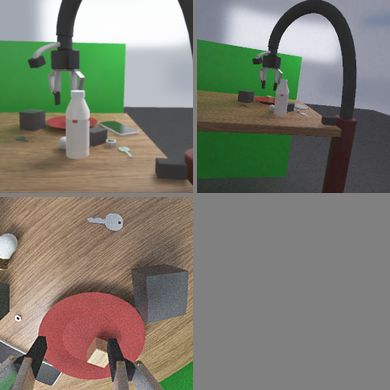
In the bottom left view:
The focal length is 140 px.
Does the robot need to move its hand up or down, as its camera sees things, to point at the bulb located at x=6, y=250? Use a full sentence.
From the wrist cam's viewpoint, getting the tool on the bulb located at x=6, y=250 means going up.
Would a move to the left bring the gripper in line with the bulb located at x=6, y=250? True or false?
True.
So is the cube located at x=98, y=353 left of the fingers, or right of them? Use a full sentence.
In this image, the cube located at x=98, y=353 sits on the gripper's right.
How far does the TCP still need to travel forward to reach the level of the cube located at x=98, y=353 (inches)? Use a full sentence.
Ignoring sideways offset, the cube located at x=98, y=353 is ahead of the fingertips along the tool axis by 1.8 inches.
